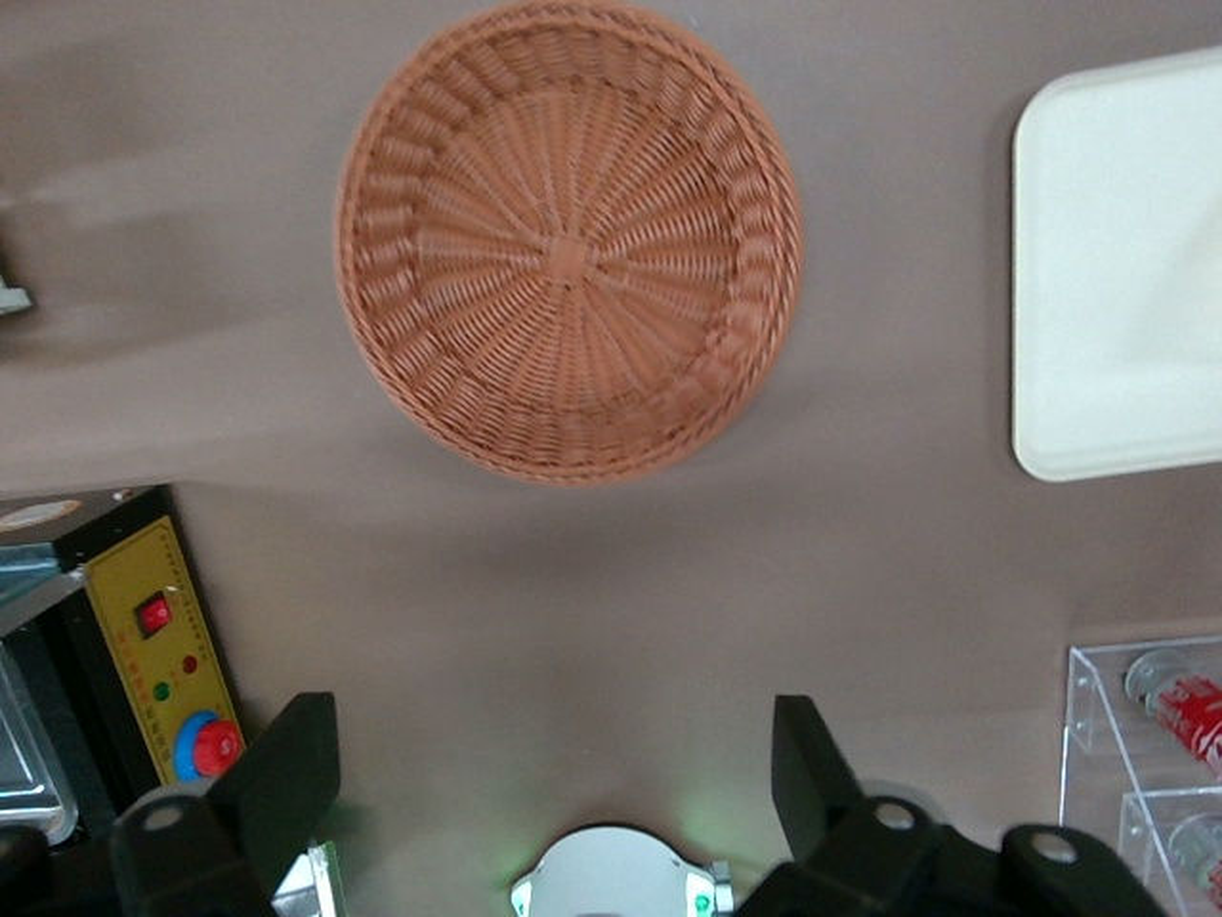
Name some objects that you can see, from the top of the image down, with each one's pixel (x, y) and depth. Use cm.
- white plastic tray: [1117, 170]; 47.5 cm
- round wicker basket: [569, 243]; 49.6 cm
- black and yellow machine: [115, 684]; 50.8 cm
- red labeled plastic bottle: [1186, 702]; 52.0 cm

